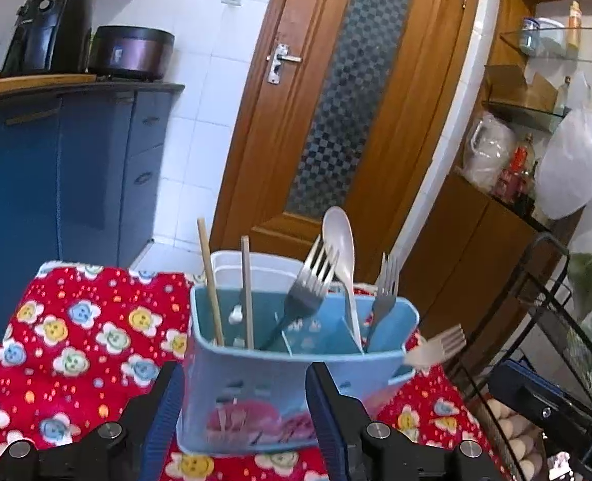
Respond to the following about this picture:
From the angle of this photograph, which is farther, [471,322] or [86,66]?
[471,322]

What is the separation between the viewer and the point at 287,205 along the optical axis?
4.760ft

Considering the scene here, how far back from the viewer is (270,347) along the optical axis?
0.23m

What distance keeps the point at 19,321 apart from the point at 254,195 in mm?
1198

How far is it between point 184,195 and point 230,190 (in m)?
0.23

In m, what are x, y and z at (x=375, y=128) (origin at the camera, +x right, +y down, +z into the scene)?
(0.353, -0.491, 1.307)

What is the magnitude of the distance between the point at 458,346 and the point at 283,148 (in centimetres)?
120.5

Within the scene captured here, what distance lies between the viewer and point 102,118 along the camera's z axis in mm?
693

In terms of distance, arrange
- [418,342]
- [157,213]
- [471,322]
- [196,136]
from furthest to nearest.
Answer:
[157,213]
[196,136]
[471,322]
[418,342]

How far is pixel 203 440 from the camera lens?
0.20 m

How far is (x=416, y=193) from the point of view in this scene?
143.5 cm

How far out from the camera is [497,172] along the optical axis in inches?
40.42

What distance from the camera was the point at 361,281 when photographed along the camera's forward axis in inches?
63.86

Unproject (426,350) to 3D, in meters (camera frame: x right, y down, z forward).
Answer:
(0.121, 0.093, 0.258)

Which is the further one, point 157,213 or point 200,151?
point 157,213

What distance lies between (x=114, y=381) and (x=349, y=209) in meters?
1.32

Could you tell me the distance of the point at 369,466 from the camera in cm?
6.3

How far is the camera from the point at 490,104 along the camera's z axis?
1056 mm

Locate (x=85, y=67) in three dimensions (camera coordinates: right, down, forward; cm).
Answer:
(-60.2, -56.3, 71.7)

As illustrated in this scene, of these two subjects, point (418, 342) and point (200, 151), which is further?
point (200, 151)

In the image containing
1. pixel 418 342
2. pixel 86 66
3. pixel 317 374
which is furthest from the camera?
pixel 86 66

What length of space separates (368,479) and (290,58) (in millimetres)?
1343

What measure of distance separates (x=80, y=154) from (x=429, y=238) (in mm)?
1289
